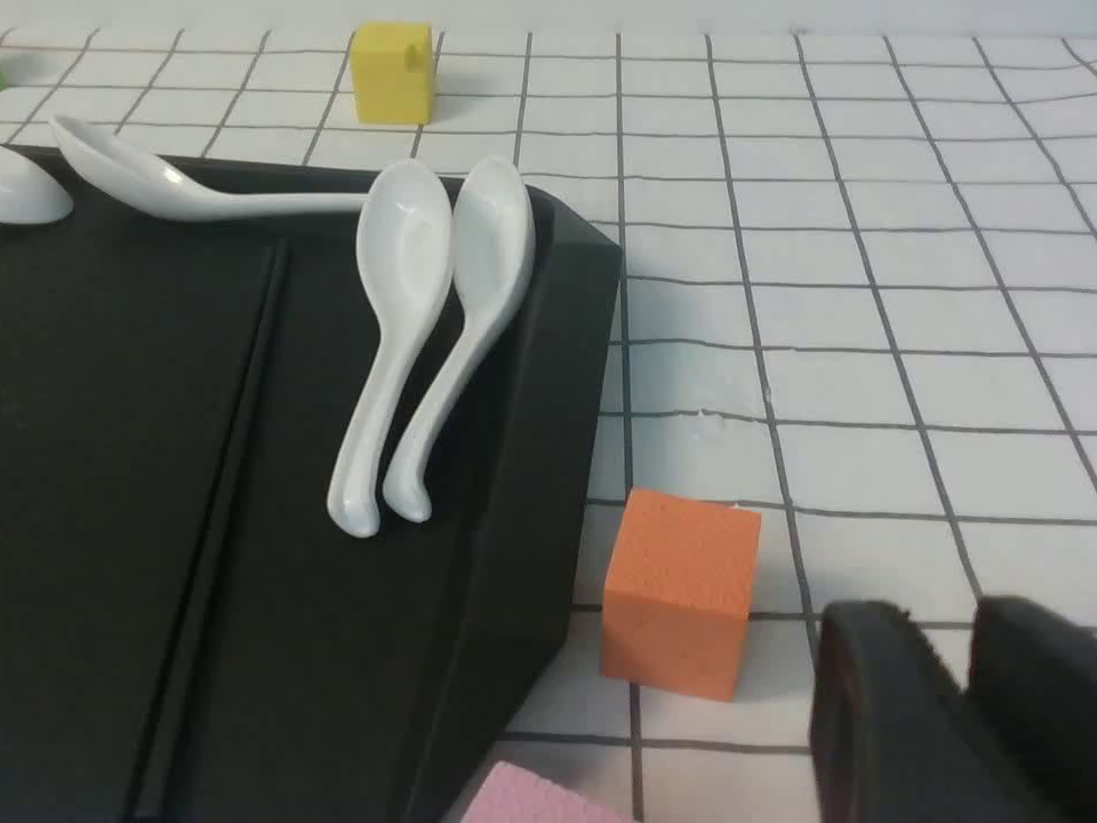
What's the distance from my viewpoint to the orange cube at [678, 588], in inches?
9.5 inches
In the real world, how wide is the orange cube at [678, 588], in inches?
1.3 inches
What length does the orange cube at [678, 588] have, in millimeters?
49 millimeters
